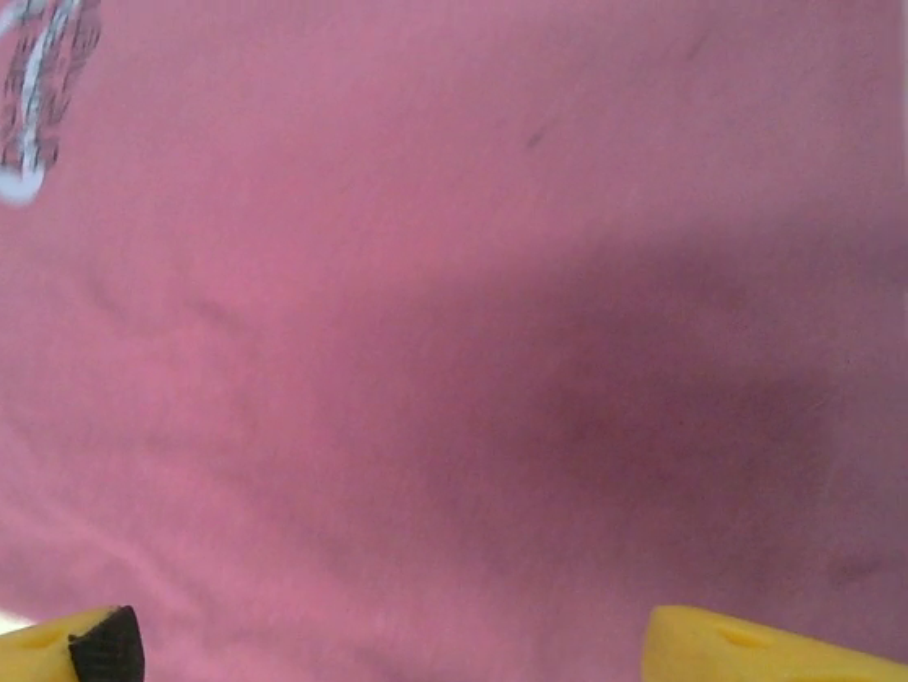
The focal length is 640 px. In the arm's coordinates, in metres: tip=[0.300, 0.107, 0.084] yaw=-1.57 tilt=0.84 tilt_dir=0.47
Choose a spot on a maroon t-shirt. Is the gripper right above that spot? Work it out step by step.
Maroon t-shirt: at (399, 342)
Going straight down, the gripper lands at: (522, 615)
Error right in the image ~ -0.032 m
Error up in the image ~ 0.075 m
Image right, in the arm's axes = (cos(yaw), sin(yaw)) = (cos(-1.57), sin(-1.57)) = (0.001, -1.000)
Image up, in the arm's axes = (-sin(yaw), cos(yaw)) = (1.000, 0.001)
Move = error right * image right + error up * image up = -0.032 * (0.001, -1.000) + 0.075 * (1.000, 0.001) = (0.075, 0.032) m
Goal = tip + move = (0.300, 0.107) + (0.075, 0.032) = (0.375, 0.139) m
Length of the move = sqrt(0.075**2 + 0.032**2) = 0.082 m
Lined up (within 0.02 m)? 0.082 >= 0.02, so no
